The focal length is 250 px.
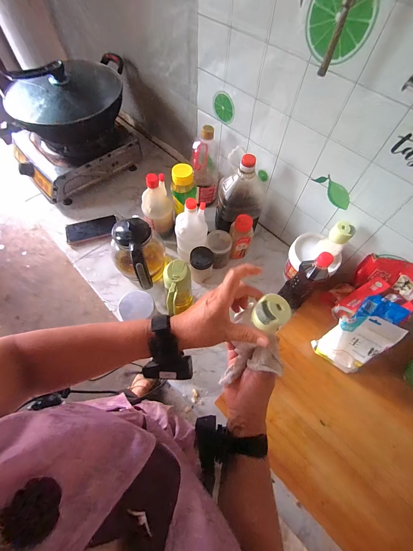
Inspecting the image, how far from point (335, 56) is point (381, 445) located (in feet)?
2.597

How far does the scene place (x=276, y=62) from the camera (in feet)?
1.678

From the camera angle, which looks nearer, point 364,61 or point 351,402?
point 364,61

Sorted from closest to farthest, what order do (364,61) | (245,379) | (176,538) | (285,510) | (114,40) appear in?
1. (176,538)
2. (245,379)
3. (364,61)
4. (285,510)
5. (114,40)

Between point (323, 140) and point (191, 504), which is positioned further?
point (323, 140)

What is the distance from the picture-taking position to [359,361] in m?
0.565

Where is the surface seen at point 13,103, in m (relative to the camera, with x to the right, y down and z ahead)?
(-0.560, -0.499, 0.712)

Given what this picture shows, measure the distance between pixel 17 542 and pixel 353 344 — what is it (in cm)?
62.1

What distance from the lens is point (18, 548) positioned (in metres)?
0.138

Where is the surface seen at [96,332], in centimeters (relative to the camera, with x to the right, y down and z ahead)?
(-13.8, 7.2, 30.9)

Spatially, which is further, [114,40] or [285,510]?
[114,40]

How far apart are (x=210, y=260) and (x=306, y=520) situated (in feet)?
1.946

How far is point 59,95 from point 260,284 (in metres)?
0.819

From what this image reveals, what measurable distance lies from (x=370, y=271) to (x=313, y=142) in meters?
0.348

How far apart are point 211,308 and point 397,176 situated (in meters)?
0.465

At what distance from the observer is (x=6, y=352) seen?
275mm

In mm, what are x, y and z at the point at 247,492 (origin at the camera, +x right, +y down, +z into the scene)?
(57, 302, 342)

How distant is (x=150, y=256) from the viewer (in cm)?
67.2

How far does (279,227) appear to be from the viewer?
815mm

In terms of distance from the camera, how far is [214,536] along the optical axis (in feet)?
0.704

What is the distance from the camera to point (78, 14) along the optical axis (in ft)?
2.867

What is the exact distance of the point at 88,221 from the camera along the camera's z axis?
2.688 feet

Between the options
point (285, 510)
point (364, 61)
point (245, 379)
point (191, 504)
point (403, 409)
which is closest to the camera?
point (191, 504)
